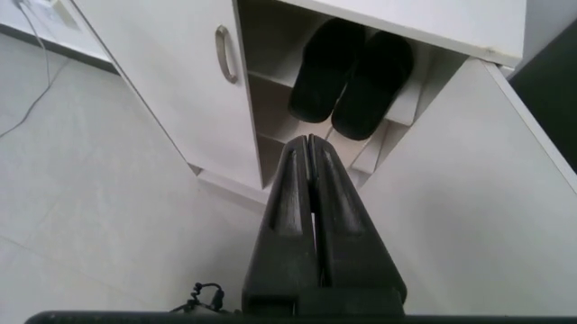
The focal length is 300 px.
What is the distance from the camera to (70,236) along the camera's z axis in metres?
1.01

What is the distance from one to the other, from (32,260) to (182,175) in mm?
561

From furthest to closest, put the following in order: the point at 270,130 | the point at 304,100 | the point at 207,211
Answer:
the point at 207,211 > the point at 270,130 > the point at 304,100

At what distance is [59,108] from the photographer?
1208 mm

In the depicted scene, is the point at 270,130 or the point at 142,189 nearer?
the point at 270,130

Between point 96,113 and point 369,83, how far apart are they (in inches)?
44.90

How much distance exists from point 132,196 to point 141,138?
0.781 ft

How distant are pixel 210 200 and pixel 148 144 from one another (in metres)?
0.35

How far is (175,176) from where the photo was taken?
107.1cm

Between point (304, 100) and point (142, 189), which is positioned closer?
point (304, 100)

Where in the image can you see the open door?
[460,207]

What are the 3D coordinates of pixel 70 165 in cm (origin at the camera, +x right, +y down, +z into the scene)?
(-81.5, 1.4, 110.4)

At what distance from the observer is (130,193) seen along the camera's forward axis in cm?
104.9

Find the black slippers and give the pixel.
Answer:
[351,81]

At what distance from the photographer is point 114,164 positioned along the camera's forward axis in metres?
1.10

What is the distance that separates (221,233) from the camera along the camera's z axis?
3.244ft

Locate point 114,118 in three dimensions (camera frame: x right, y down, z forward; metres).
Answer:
(-0.685, -0.174, 1.170)

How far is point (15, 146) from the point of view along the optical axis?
1152 millimetres

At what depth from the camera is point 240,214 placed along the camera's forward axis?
39.30 inches
